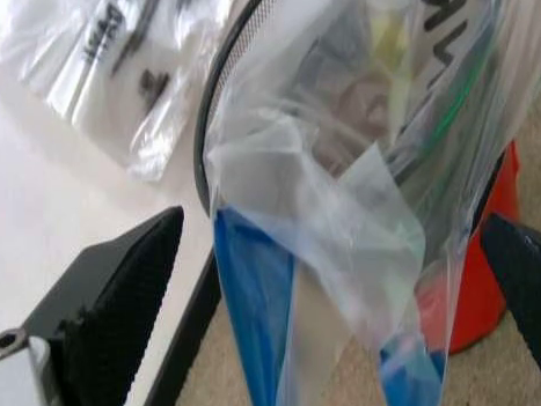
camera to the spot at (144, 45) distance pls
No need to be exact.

44 cm

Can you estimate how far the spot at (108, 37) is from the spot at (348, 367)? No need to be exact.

39 cm

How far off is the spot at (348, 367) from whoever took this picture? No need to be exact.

45 cm

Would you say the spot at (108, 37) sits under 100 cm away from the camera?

Yes

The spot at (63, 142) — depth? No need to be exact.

46 cm

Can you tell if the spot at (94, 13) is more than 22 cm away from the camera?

Yes

